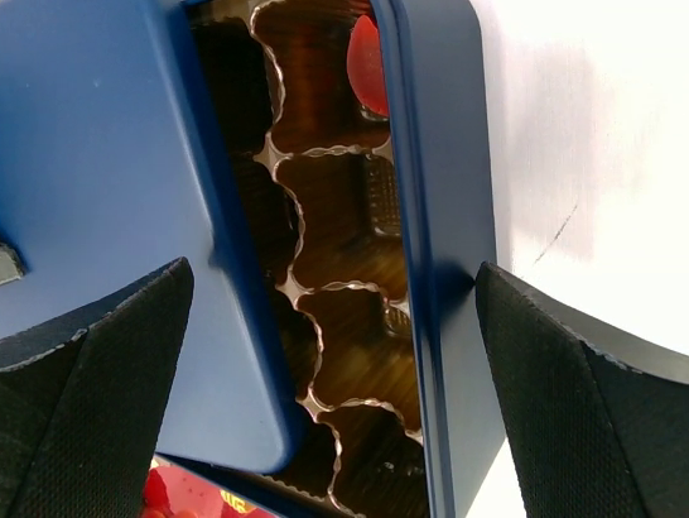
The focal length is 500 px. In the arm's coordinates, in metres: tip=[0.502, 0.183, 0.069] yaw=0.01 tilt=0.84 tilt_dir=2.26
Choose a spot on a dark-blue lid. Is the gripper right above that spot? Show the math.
Dark-blue lid: at (75, 139)
Spot straight below the gripper: (381, 248)
Error right in the image ≈ -0.087 m
Error up in the image ≈ 0.038 m
Image right, in the arm's axes = (cos(yaw), sin(yaw)) = (cos(0.01), sin(0.01)) = (1.000, 0.010)
Image up, in the arm's axes = (-sin(yaw), cos(yaw)) = (-0.010, 1.000)
Move = error right × image right + error up × image up = -0.087 × (1.000, 0.010) + 0.038 × (-0.010, 1.000) = (-0.087, 0.037) m
Goal = tip + move = (0.502, 0.183) + (-0.087, 0.037) = (0.415, 0.220) m
Length of the move = √((-0.087)² + 0.037²) = 0.095 m
Lined up (within 0.02 m)? 0.095 ≥ 0.02, so no
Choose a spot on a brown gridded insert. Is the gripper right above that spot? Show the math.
Brown gridded insert: at (340, 202)
Spot straight below the gripper: (381, 248)
Error right in the image ≈ -0.016 m
Error up in the image ≈ 0.015 m
Image right, in the arm's axes = (cos(yaw), sin(yaw)) = (cos(0.01), sin(0.01)) = (1.000, 0.010)
Image up, in the arm's axes = (-sin(yaw), cos(yaw)) = (-0.010, 1.000)
Move = error right × image right + error up × image up = -0.016 × (1.000, 0.010) + 0.015 × (-0.010, 1.000) = (-0.016, 0.015) m
Goal = tip + move = (0.502, 0.183) + (-0.016, 0.015) = (0.486, 0.198) m
Length of the move = √((-0.016)² + 0.015²) = 0.022 m
Lined up (within 0.02 m)? 0.022 ≥ 0.02, so no
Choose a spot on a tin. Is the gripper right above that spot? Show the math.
Tin: at (447, 164)
Spot straight below the gripper: (381, 248)
Error right in the image ≈ 0.031 m
Error up in the image ≈ 0.036 m
Image right, in the arm's axes = (cos(yaw), sin(yaw)) = (cos(0.01), sin(0.01)) = (1.000, 0.010)
Image up, in the arm's axes = (-sin(yaw), cos(yaw)) = (-0.010, 1.000)
Move = error right × image right + error up × image up = 0.031 × (1.000, 0.010) + 0.036 × (-0.010, 1.000) = (0.031, 0.036) m
Goal = tip + move = (0.502, 0.183) + (0.031, 0.036) = (0.533, 0.219) m
Length of the move = √(0.031² + 0.036²) = 0.048 m
Lined up (within 0.02 m)? 0.048 ≥ 0.02, so no
